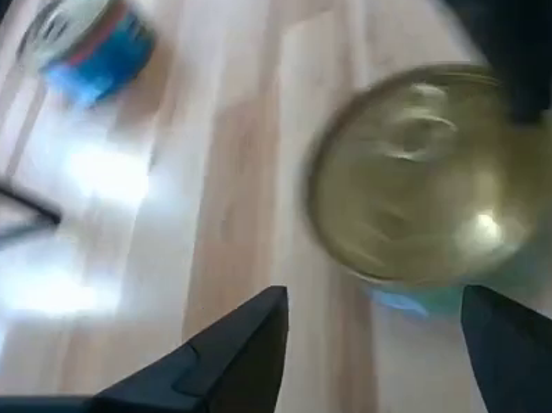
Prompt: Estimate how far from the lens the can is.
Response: around 16.8 cm

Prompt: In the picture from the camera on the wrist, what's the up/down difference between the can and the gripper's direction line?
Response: 1.6 cm up

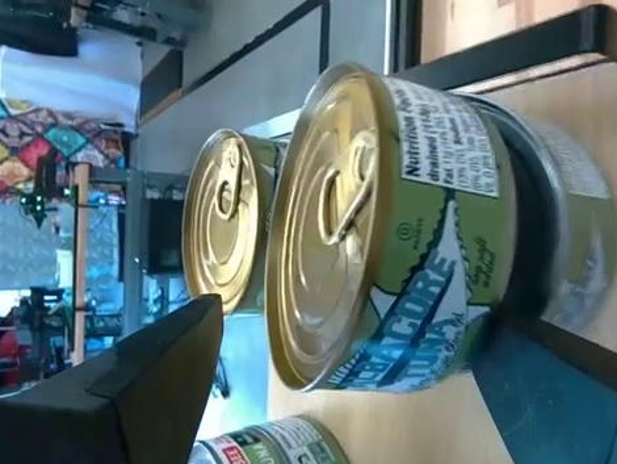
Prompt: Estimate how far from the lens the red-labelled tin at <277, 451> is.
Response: around 21.3 cm

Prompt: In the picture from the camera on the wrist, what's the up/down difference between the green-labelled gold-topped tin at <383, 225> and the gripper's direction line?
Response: 2.9 cm up

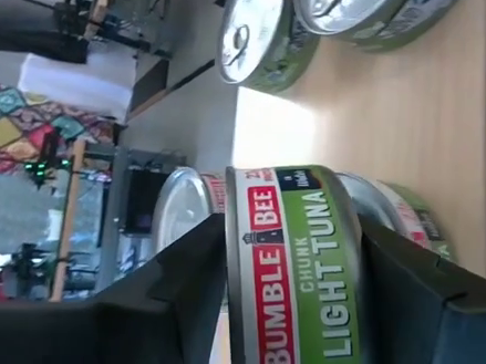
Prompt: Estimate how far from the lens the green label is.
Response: around 7.8 cm

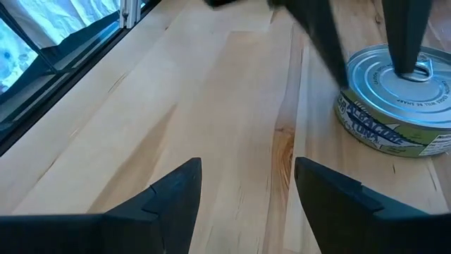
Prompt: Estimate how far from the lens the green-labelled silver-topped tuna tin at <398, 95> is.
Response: around 14.1 cm

